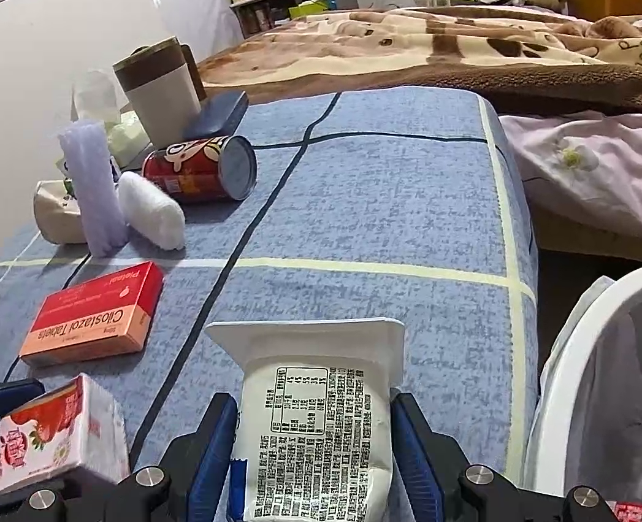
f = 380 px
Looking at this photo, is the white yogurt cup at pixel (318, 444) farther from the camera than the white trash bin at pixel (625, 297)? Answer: No.
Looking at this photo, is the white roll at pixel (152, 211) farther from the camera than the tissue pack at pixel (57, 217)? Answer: No.
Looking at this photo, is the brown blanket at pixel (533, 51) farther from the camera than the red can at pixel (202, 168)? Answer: Yes.
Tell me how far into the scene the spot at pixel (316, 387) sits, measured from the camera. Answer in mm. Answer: 100 mm.
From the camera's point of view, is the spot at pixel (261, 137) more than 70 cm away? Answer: No.
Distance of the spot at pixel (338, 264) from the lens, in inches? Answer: 7.9 in.
